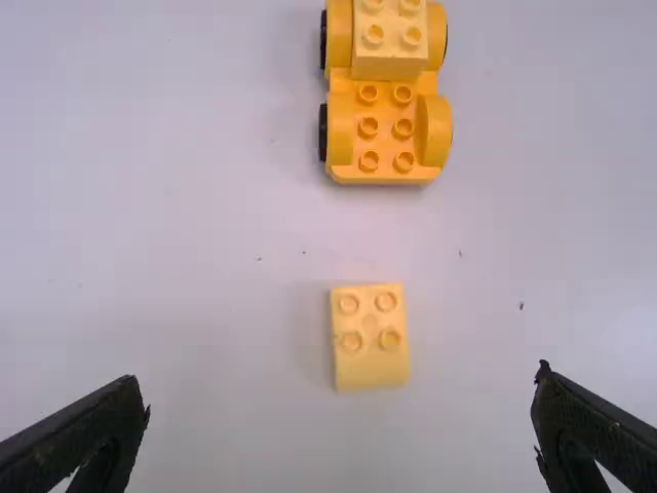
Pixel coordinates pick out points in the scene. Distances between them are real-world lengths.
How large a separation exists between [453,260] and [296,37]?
0.14m

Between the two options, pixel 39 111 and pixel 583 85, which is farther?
pixel 583 85

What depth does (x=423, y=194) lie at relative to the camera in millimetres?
203

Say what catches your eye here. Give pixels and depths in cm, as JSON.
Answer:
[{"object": "small yellow curved plastic block", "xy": [370, 335], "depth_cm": 17.2}]

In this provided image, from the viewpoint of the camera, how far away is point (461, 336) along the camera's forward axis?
0.20 metres

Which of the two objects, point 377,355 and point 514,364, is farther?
point 514,364

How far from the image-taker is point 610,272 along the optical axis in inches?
8.10

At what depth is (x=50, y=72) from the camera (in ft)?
0.65

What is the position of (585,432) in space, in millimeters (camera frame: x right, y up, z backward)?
(47, -35, -75)

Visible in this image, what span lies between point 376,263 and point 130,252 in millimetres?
117

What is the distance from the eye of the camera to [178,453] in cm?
17.8

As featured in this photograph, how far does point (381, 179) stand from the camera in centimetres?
18.3

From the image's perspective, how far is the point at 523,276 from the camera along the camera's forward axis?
0.20 m

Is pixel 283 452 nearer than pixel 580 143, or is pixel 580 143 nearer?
pixel 283 452

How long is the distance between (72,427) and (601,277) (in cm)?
22.8

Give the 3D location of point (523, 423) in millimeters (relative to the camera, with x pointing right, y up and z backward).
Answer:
(90, -84, -192)

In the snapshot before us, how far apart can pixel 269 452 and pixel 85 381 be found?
8.9 centimetres

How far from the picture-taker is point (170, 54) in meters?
0.20
